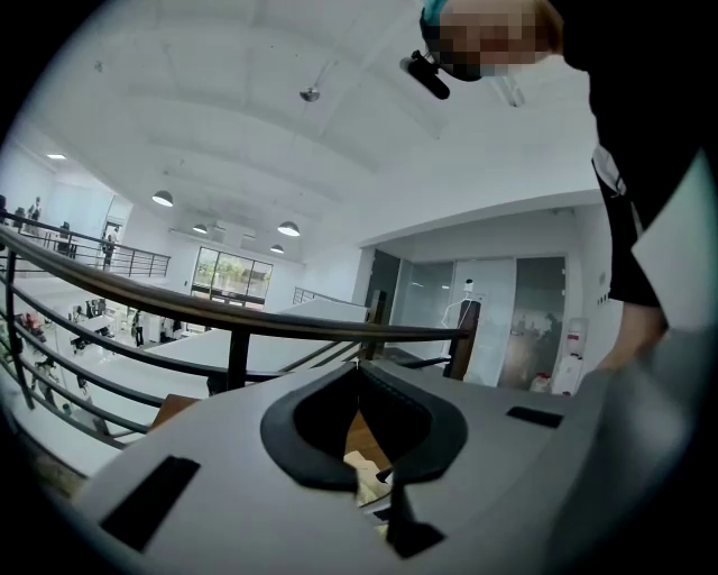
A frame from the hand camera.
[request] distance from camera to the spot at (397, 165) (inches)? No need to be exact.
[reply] 98
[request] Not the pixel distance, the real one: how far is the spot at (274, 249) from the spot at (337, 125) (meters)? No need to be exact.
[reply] 4.78
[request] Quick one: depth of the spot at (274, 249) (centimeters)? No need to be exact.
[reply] 579
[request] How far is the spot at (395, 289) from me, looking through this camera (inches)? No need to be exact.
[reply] 165
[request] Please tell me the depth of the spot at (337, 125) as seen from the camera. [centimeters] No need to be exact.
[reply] 209
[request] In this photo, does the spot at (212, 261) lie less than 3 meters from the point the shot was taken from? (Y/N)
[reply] N
